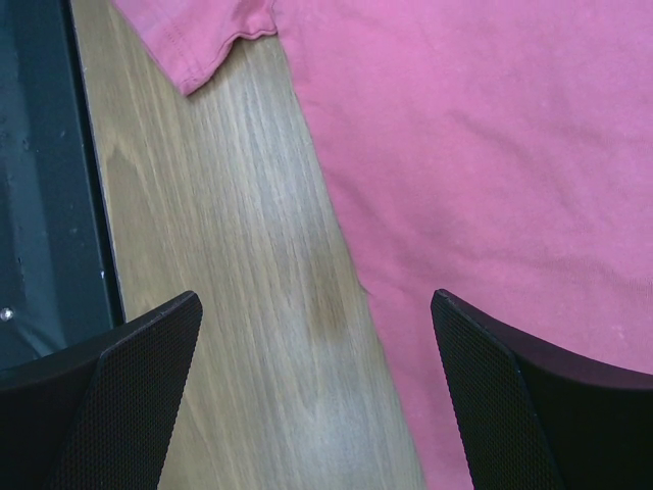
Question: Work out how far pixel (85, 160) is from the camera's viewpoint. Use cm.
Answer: Approximately 27.2 centimetres.

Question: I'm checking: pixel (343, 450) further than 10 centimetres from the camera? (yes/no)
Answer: yes

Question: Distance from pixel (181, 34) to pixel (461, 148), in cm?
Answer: I'd say 19.2 centimetres.

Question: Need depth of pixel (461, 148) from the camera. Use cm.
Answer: It's 22.3 centimetres away.

